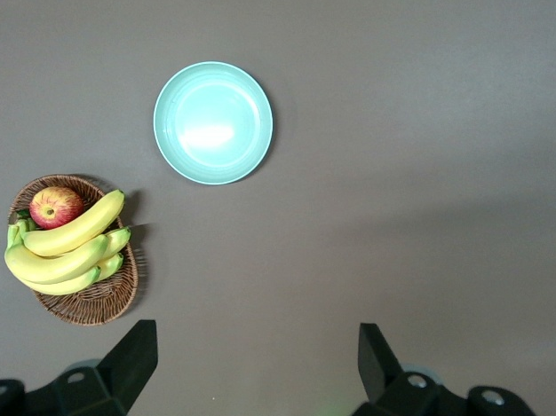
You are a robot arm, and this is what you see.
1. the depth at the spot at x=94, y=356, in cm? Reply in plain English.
Approximately 66.6 centimeters.
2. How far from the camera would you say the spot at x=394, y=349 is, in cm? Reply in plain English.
The depth is 64.0 centimeters.
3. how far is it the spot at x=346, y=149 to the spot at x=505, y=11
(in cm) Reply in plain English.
Roughly 32.9 centimeters in a straight line.
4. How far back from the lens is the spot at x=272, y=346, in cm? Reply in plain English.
64.8 centimeters or so.
